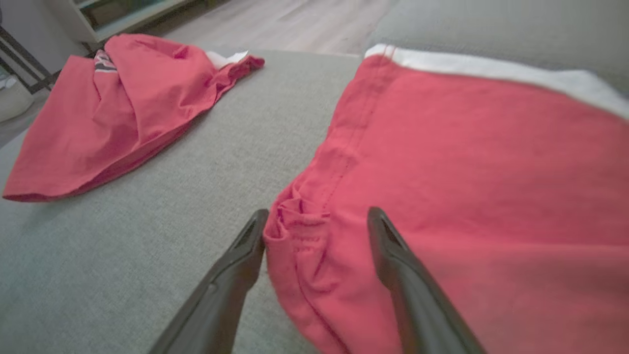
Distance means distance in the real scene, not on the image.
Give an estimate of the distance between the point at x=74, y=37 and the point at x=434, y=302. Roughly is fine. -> I get 90 inches.
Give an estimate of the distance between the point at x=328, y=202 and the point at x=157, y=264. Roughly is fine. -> I get 5 inches.
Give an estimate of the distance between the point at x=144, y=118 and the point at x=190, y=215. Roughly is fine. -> I get 5 inches.
